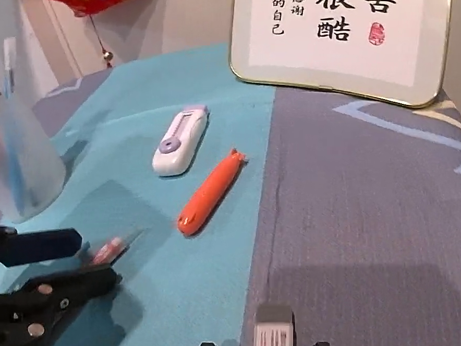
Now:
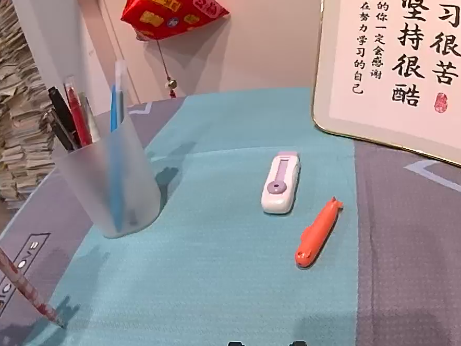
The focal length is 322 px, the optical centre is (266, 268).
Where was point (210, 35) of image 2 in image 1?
[148, 3]
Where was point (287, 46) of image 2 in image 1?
[226, 5]
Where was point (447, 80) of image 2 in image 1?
[383, 8]
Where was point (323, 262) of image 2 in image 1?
[214, 226]
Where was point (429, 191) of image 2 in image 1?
[362, 133]
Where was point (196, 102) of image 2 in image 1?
[123, 70]
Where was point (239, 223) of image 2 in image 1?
[132, 190]
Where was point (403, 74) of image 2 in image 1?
[329, 7]
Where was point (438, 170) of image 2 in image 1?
[376, 111]
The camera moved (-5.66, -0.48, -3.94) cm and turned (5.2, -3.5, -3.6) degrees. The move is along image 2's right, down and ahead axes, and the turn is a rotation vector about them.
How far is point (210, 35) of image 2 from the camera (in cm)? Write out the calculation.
Match in image 1: (148, 3)
Lens distortion: too large to triangulate
Estimated depth ≈ 53.9 cm
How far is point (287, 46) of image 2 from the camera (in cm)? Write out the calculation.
Match in image 1: (226, 5)
Lens distortion: too large to triangulate
Estimated depth ≈ 53.2 cm
